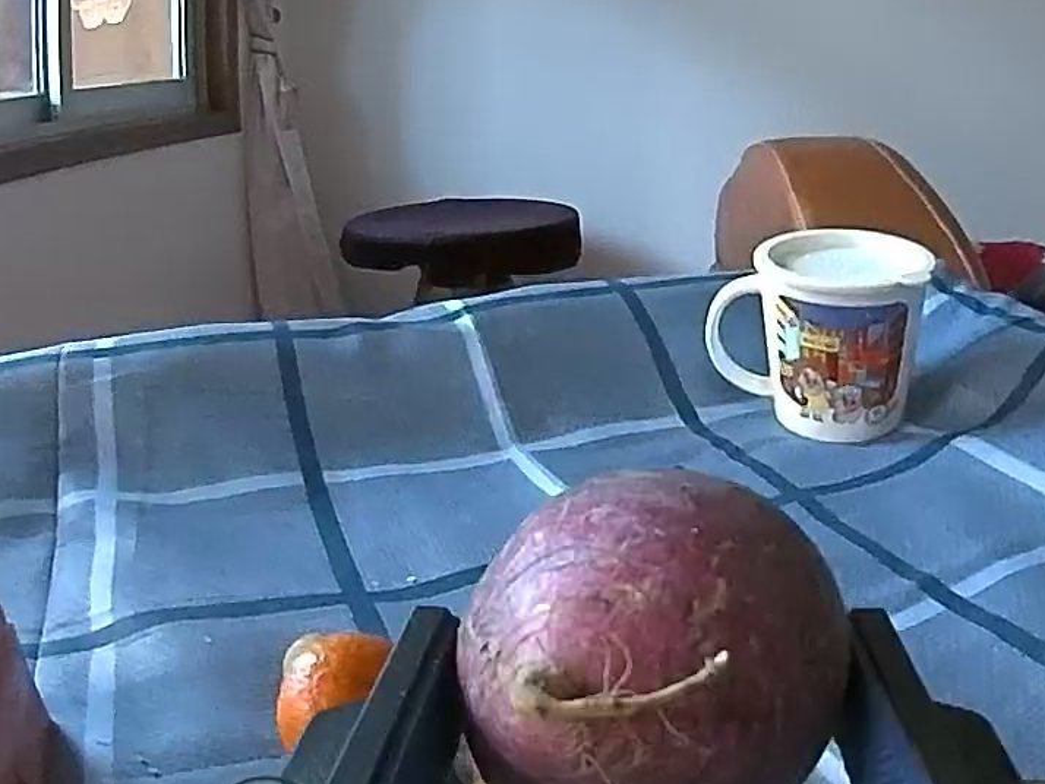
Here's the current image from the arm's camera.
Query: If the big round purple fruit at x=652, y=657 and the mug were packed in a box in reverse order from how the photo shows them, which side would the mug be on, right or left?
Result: left
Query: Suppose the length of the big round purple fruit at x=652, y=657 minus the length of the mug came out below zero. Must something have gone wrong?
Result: no
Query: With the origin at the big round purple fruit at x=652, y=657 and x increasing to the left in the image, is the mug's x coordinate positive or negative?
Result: negative
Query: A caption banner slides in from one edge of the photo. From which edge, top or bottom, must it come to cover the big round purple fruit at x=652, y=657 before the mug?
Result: bottom
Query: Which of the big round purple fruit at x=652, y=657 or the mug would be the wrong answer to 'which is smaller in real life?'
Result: the mug
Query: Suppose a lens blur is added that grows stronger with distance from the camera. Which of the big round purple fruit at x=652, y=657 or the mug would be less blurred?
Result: the big round purple fruit
